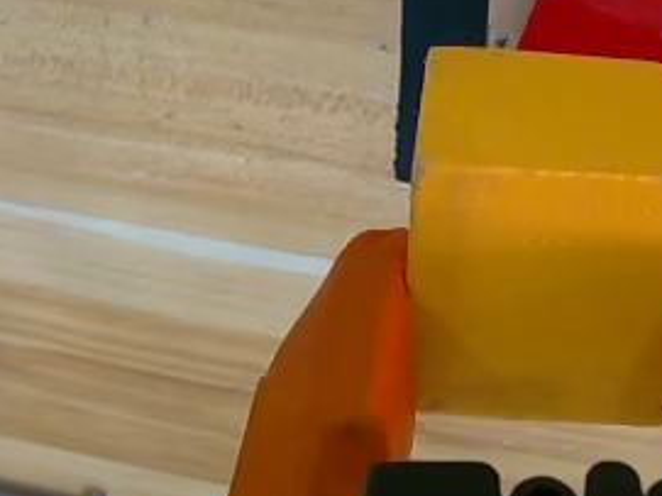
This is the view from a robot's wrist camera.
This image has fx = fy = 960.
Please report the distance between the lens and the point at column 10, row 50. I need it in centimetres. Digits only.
25.7
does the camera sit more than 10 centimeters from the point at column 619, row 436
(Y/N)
Y.
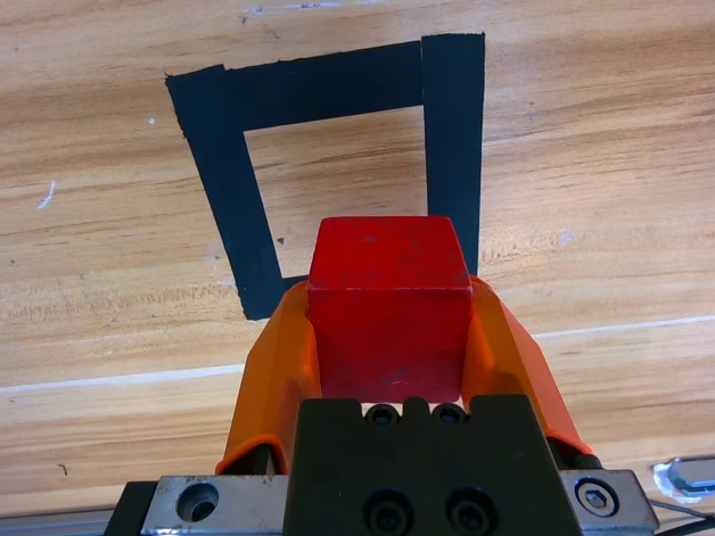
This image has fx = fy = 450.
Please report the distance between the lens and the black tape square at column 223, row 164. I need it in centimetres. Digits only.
16.0
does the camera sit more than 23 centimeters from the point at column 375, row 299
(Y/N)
N.
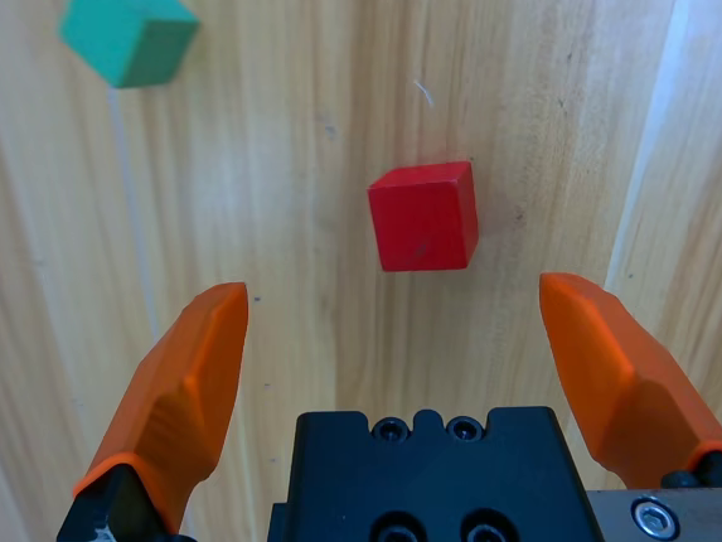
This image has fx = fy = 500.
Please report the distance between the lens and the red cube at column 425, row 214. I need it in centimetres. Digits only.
21.1
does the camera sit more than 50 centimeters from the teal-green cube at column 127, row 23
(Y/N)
N.
